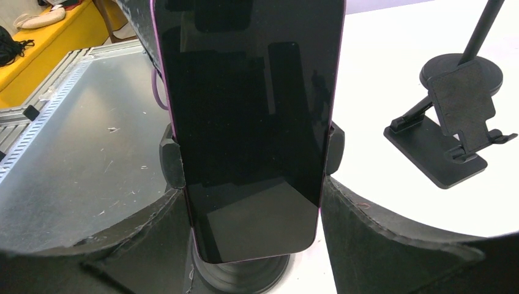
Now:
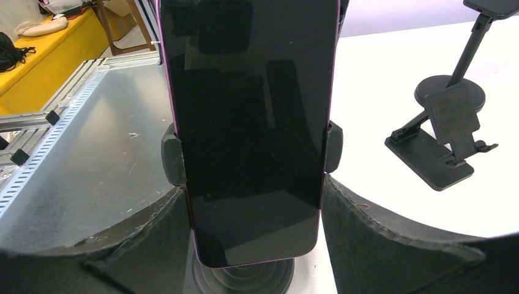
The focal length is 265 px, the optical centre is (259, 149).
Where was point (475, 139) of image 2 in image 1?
[490, 129]
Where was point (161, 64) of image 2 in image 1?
[146, 51]
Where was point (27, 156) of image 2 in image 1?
[4, 154]
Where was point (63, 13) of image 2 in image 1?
[61, 3]
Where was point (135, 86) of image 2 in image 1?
[119, 76]
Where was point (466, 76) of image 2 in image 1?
[479, 54]
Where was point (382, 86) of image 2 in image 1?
[384, 68]
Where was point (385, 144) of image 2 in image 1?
[384, 134]
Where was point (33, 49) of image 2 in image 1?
[32, 42]
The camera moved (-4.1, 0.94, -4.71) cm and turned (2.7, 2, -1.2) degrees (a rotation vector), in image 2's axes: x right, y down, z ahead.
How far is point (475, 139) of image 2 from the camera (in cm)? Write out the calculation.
In image 1: (490, 129)
Lens distortion: small
With the camera's turn undone = (490, 129) rotated by (-2.7, -2, 1.2) degrees = (474, 147)
Shift in y = 147 - 139 = 8 px, too small to triangulate
Depth: about 43.7 cm
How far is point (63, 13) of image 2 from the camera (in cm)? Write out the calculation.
In image 1: (61, 3)
Lens distortion: small
With the camera's turn undone = (61, 3) rotated by (-2.7, -2, 1.2) degrees = (54, 11)
Shift in x = 54 - 63 = -9 px, too small to triangulate
Depth: about 245.2 cm
